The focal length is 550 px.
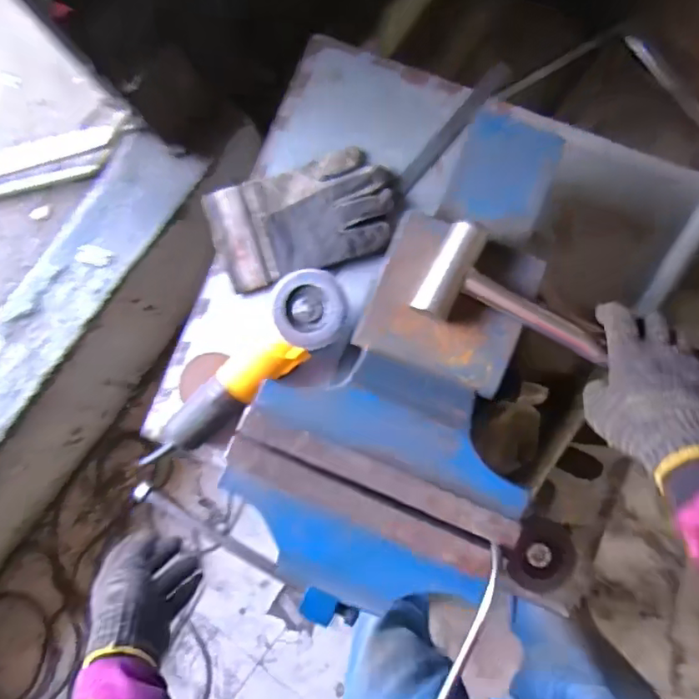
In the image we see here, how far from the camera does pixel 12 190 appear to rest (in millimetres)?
1070

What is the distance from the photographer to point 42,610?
4.188 feet

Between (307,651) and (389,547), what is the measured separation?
896 mm

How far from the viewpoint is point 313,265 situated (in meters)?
0.73

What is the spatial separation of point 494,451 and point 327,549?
268mm

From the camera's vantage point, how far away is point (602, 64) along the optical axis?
1.17 meters

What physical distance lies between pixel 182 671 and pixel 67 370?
0.74 metres

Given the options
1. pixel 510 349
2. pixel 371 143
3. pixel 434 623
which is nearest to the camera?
pixel 510 349

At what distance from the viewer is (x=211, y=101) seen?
2.907 ft

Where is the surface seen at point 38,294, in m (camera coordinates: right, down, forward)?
(-0.536, -0.094, 0.951)

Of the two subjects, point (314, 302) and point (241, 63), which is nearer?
point (314, 302)

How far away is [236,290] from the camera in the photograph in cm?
75.4

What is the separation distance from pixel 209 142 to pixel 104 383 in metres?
0.48

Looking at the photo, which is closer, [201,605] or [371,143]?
[371,143]

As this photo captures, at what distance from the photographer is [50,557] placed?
128.0 centimetres

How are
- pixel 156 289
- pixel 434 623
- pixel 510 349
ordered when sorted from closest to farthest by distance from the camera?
pixel 510 349, pixel 156 289, pixel 434 623

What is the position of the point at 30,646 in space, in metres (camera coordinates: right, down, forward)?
(-0.740, 0.690, 1.279)

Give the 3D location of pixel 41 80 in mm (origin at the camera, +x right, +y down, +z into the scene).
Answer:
(-627, -548, 1122)

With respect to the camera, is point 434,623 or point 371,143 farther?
point 434,623

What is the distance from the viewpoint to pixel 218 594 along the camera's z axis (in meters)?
1.25

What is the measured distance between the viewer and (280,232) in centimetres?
74.4

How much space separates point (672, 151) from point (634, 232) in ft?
2.14

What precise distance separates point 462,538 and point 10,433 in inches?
32.93
